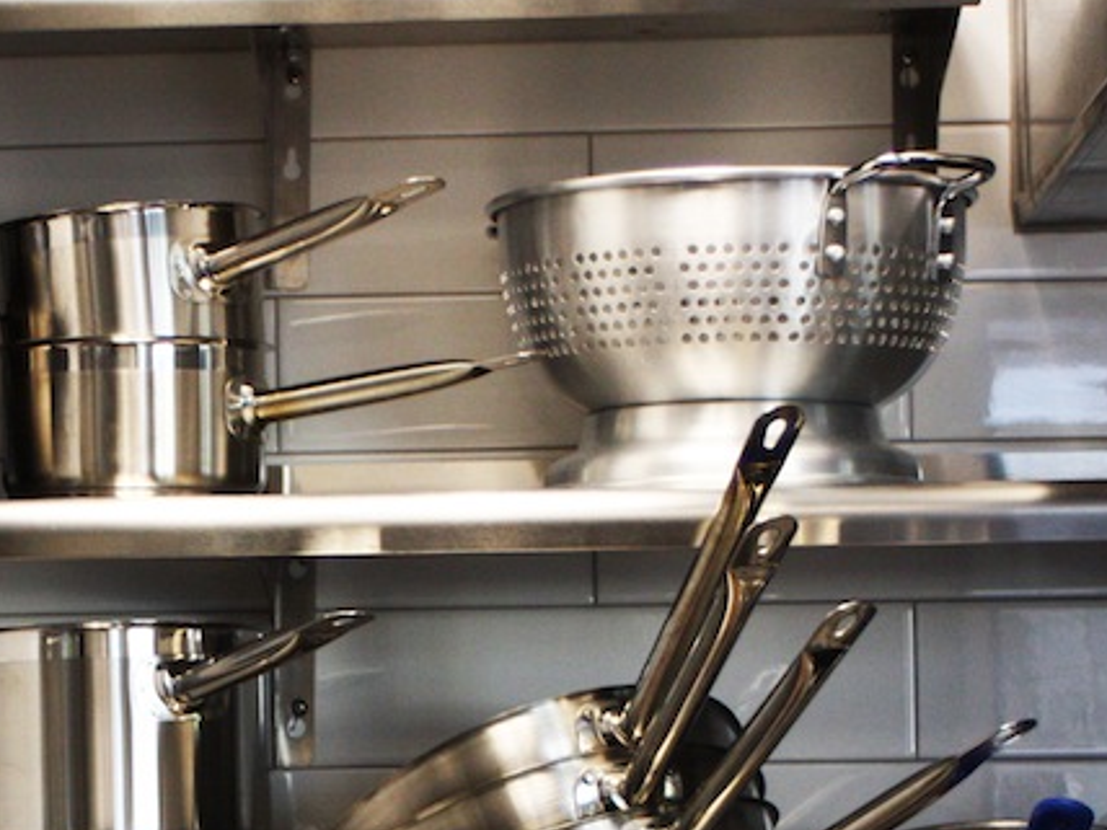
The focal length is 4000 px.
Query: Tell me how far into the scene the colander with perforations seen at (741,301) sits, measured from the camera.
A. 4.2 meters
B. 2.2 meters
C. 7.8 meters
D. 14.7 meters
Result: B
Query: need distance the point at (96,143) to the point at (63,753)
A. 0.2 meters
B. 0.4 meters
Result: B
Query: distance from camera to the point at (691,210)?
A. 2.2 meters
B. 4.4 meters
Result: A
Query: Range to the point at (684,368)?
A. 1.4 meters
B. 2.3 meters
Result: B
